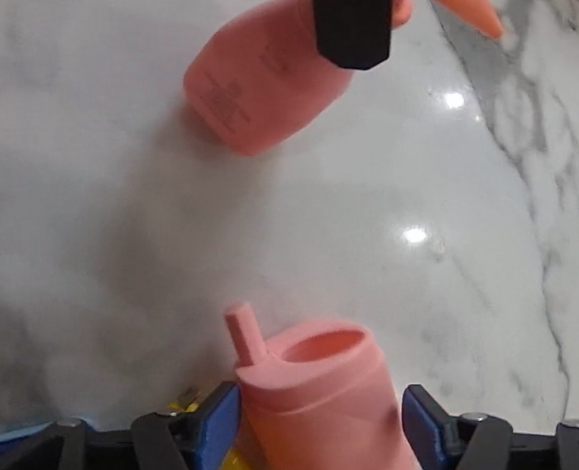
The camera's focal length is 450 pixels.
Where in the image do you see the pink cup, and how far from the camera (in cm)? column 326, row 406, 12.1 centimeters
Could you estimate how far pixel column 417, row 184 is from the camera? About 21.8 centimeters from the camera.
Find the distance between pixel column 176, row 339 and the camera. Roughly 17.0 centimeters.
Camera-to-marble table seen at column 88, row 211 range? Roughly 15.6 centimeters.
